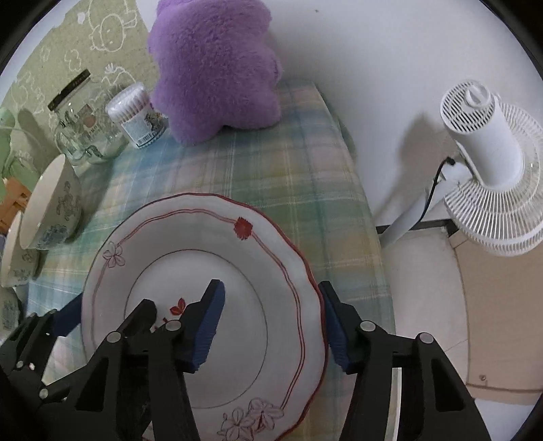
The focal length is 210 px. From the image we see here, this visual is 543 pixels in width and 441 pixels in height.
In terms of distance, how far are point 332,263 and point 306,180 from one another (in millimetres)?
70

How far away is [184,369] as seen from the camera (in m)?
0.062

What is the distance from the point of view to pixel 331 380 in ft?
0.339

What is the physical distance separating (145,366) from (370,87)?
0.424 metres

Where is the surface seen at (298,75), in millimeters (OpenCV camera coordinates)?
(43, -239, 252)

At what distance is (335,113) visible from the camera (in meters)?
0.320

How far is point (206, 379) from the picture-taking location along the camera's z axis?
0.106 metres

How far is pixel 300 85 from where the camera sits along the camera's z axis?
0.237 m

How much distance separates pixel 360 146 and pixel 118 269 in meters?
0.464

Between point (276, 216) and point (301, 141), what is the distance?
8.3 cm

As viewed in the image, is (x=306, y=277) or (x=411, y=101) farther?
(x=411, y=101)

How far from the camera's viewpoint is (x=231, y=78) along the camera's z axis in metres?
0.143

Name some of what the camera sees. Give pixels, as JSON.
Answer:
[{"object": "white fan", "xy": [492, 170]}]

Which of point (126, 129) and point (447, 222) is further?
point (447, 222)

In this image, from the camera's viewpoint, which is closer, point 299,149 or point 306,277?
point 306,277

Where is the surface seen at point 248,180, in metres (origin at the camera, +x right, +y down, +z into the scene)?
(-0.018, -0.043, 0.171)

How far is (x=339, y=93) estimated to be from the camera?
0.921ft

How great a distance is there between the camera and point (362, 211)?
148 mm
